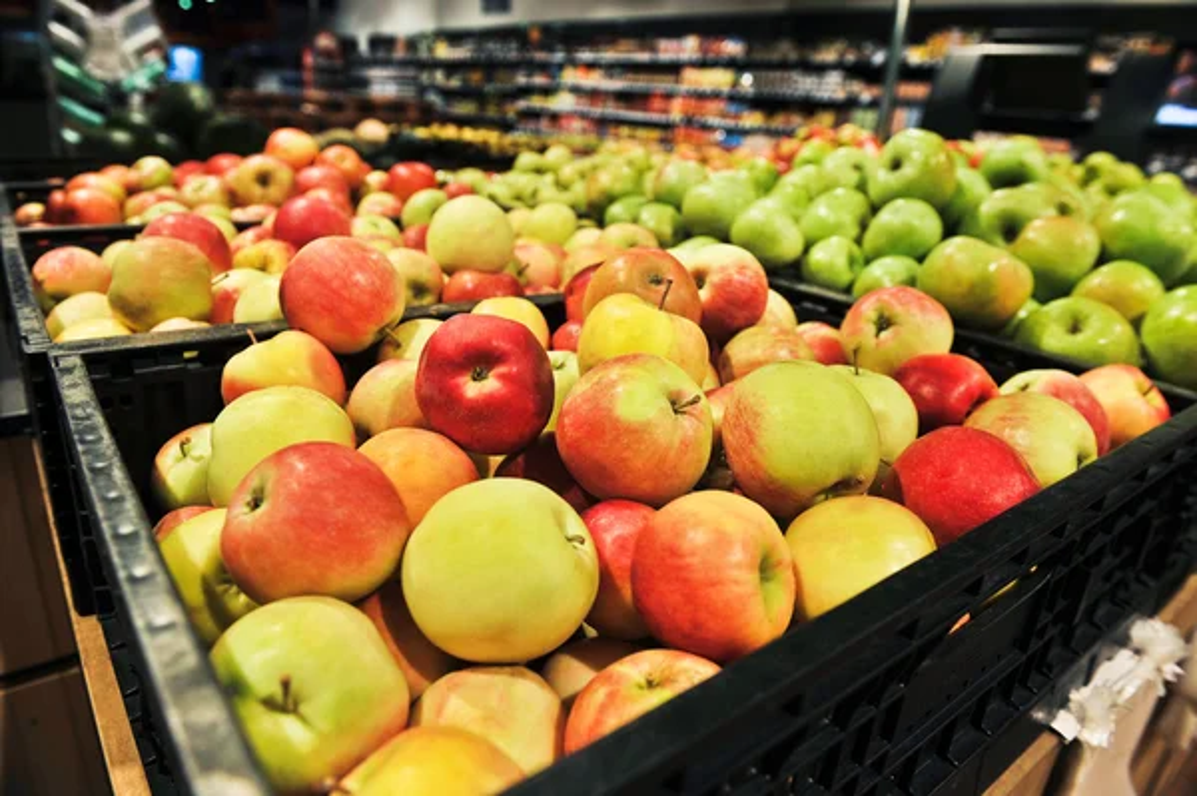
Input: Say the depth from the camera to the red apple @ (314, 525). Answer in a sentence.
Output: The red apple @ (314, 525) lies at roughly 15.2 inches from the camera.
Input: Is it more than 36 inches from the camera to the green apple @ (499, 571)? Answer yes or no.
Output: no
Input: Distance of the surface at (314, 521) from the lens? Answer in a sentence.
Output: The distance from the camera to the surface at (314, 521) comes out to 15.2 inches.
